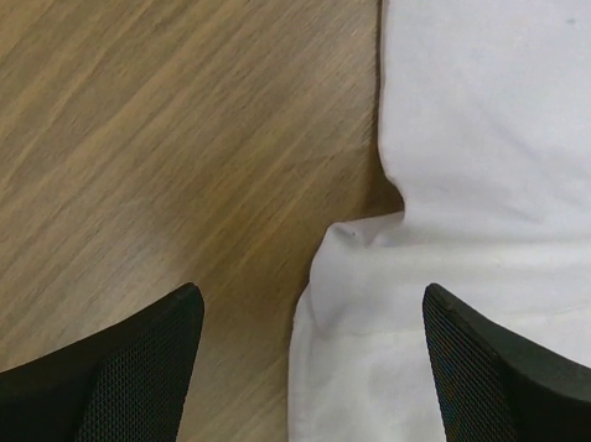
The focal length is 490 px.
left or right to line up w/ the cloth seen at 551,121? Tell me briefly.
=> I'm going with right.
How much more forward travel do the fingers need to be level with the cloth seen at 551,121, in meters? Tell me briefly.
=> Roughly 0.073 meters ahead of the tips.
